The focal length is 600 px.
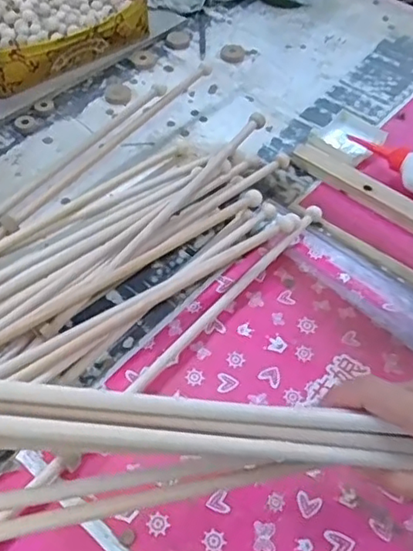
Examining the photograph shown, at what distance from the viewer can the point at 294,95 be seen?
31.99 inches

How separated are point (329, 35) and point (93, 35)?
0.367m

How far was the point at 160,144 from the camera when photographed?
29.07 inches

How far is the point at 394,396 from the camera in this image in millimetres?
376

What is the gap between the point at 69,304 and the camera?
0.539 metres

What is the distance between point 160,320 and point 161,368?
0.052 metres

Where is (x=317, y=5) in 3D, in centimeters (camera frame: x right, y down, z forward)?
(17.9, -43.4, 95.0)

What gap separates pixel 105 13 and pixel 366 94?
1.252 ft

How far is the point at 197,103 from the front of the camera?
0.795 metres

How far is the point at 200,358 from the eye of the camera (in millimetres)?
558

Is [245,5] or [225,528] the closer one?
[225,528]

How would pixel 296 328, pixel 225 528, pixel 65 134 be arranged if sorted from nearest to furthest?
pixel 225 528
pixel 296 328
pixel 65 134

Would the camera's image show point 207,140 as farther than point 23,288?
Yes

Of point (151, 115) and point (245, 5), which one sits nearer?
point (151, 115)

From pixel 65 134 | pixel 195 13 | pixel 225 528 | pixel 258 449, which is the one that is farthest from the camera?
pixel 195 13

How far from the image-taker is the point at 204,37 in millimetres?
893

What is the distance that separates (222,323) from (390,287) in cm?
17.7

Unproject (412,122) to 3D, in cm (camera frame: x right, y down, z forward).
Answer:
(26.9, -20.1, 78.6)

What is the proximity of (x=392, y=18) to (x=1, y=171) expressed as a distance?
65.9 cm

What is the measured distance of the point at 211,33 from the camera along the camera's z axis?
89.7 cm

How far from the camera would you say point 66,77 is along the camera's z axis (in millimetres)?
788

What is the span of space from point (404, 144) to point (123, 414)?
0.550 meters

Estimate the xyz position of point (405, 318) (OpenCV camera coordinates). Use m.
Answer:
(0.193, 0.041, 0.597)
